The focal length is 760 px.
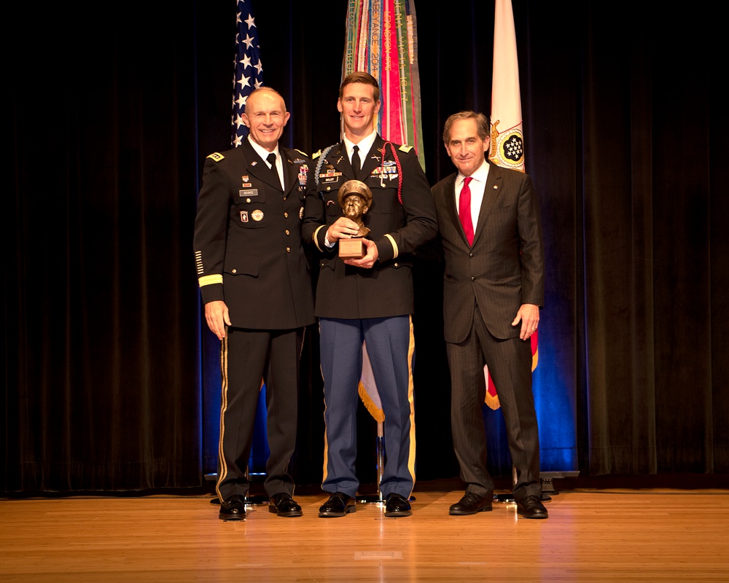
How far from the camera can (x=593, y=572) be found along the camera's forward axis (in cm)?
241

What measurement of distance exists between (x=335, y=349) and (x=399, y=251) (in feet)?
1.63

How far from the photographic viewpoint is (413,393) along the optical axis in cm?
375

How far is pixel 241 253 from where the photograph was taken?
323cm

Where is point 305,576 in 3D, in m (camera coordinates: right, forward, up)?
(-0.19, 2.41, -0.91)

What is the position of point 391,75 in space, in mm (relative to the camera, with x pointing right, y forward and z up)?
(131, 3729, 1063)

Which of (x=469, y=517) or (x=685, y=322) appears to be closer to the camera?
(x=469, y=517)

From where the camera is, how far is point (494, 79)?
3785 millimetres

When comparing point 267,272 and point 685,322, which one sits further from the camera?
point 685,322

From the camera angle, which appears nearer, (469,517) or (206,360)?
(469,517)

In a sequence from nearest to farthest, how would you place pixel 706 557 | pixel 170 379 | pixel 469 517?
pixel 706 557 < pixel 469 517 < pixel 170 379

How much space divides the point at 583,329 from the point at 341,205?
1677mm

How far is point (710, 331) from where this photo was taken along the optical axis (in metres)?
4.03

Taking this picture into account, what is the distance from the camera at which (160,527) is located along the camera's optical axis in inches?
124

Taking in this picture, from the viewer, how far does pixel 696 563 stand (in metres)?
2.52

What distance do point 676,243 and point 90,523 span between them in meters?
3.21

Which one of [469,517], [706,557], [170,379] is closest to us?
[706,557]

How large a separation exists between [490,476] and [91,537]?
1.80 metres

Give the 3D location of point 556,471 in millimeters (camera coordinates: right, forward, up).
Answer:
(997, 3938, -937)

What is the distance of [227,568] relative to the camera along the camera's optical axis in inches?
99.3

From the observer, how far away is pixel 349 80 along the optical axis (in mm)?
3219

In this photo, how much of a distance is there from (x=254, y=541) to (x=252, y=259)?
3.74 feet

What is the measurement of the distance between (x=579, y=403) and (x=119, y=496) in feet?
8.02
